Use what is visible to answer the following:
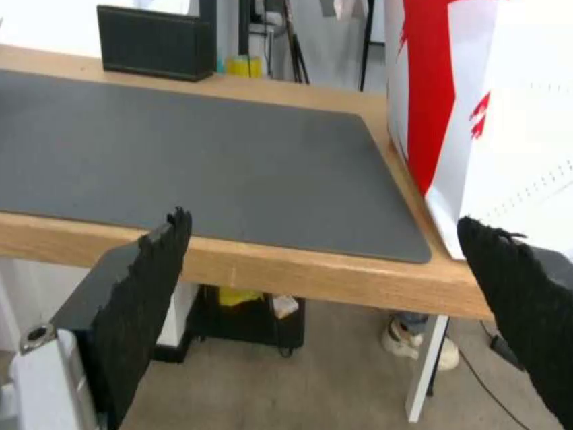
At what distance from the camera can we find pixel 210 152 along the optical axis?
1.191ft

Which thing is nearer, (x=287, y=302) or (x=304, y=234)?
(x=304, y=234)

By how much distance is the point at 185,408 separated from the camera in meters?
1.06

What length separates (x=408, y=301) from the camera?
209 mm

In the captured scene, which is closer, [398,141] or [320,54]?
[398,141]

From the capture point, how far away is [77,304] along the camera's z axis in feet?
0.27

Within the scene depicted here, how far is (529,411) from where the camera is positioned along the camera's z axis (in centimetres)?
111.2

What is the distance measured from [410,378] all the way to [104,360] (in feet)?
4.32

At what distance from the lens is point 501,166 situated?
20.0cm

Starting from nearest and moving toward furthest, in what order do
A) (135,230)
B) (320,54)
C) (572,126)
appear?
(572,126), (135,230), (320,54)

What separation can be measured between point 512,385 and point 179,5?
1438 mm

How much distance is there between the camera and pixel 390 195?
303 mm

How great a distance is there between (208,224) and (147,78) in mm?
533

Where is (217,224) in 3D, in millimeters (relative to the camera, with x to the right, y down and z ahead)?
(-51, 5, 245)

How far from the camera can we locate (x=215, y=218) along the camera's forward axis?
0.828 feet

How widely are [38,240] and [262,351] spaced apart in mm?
1091

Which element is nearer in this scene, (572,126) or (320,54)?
(572,126)

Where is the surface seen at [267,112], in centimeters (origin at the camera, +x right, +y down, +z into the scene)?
(-3.0, -12.4, 52.9)

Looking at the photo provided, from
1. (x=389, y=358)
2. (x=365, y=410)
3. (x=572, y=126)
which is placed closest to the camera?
(x=572, y=126)

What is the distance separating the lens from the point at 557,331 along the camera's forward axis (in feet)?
0.26

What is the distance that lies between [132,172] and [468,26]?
0.937 ft

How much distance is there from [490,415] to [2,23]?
1.68 meters

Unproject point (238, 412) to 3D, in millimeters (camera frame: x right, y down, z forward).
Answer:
(-158, 482, 1065)
